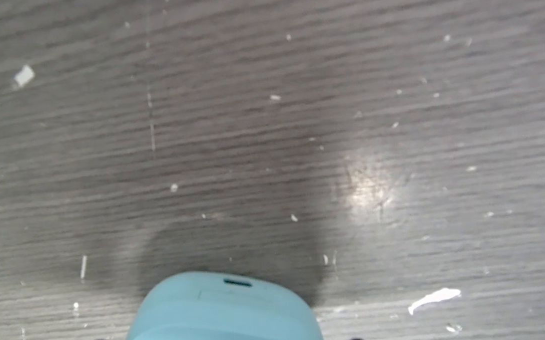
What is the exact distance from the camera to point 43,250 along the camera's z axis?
0.100 metres

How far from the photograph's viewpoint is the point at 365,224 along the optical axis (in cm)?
10.3

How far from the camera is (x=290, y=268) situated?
10.8cm

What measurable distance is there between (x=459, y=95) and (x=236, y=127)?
57 mm

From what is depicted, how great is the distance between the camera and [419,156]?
9.6 cm

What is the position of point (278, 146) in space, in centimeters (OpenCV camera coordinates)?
(0.1, -0.6, 9.2)

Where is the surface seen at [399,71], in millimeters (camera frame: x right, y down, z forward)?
(31, -23, 87)

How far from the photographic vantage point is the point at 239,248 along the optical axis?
10.4 centimetres

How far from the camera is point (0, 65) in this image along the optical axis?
7.8 cm

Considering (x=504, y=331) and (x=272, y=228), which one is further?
(x=504, y=331)

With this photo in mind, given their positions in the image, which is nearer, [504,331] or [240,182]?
[240,182]

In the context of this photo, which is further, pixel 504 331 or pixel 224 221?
pixel 504 331

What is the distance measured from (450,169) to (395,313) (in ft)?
0.162

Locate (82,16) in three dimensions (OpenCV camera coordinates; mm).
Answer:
(-46, -35, 76)

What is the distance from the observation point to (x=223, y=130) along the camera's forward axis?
0.089 metres

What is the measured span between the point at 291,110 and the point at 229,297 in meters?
0.051

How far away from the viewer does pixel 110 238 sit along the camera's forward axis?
100 mm

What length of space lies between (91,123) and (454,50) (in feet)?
0.307

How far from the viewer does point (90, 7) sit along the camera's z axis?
0.246 ft

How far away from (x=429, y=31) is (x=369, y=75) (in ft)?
0.052
